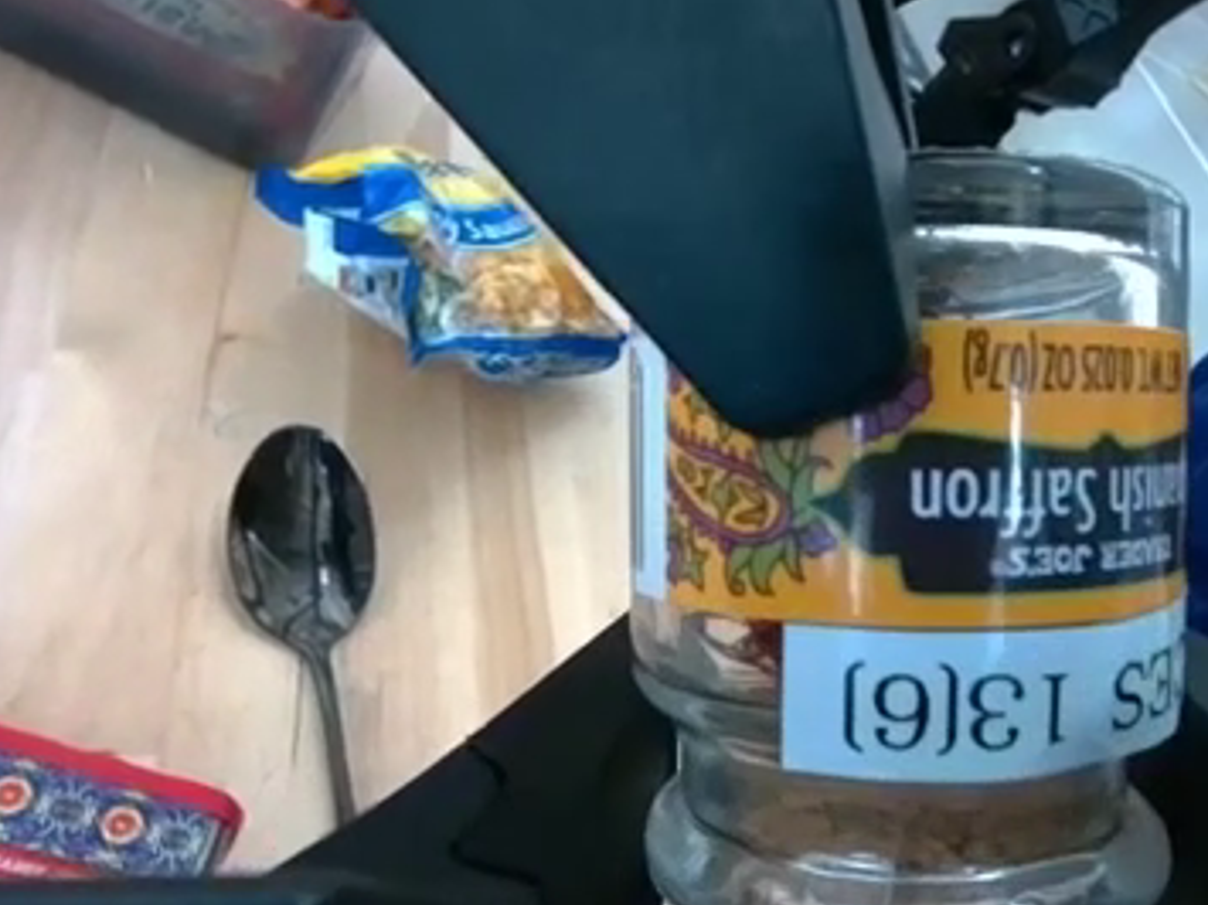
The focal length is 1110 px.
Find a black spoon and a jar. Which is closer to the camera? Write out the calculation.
Black spoon: pixel (301, 515), depth ≈ 33.1 cm
Jar: pixel (906, 580), depth ≈ 7.2 cm
Depths: 7.2 < 33.1
Closer: jar
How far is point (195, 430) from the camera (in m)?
0.355
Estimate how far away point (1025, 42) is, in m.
0.694
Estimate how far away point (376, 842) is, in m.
0.062
